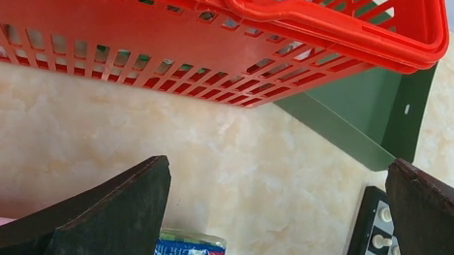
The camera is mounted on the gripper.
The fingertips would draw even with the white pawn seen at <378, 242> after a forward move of 10 centimeters.
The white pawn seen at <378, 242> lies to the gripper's right.
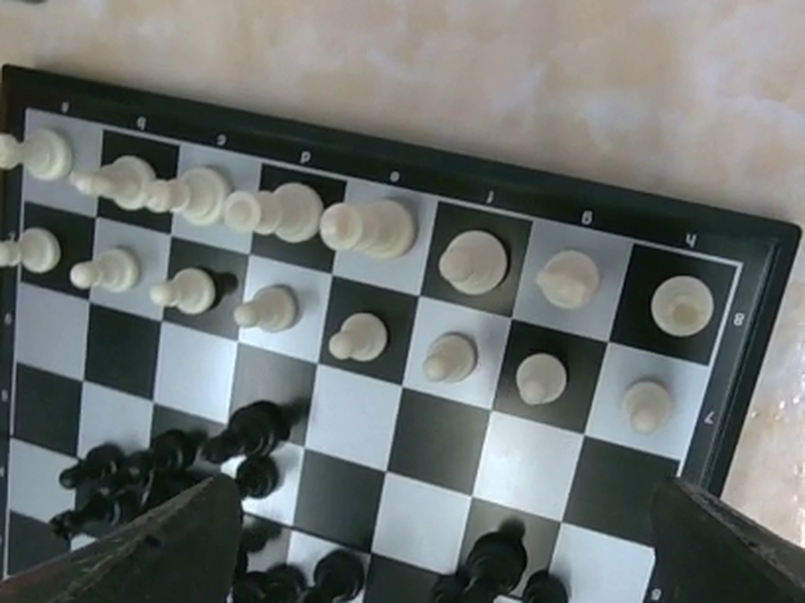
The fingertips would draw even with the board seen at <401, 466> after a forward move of 7 centimeters.
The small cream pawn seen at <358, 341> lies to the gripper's left.
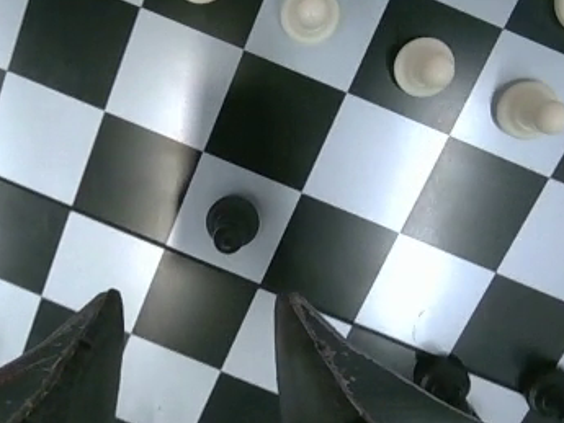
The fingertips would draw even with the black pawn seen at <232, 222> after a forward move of 3 centimeters.
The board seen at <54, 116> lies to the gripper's left.
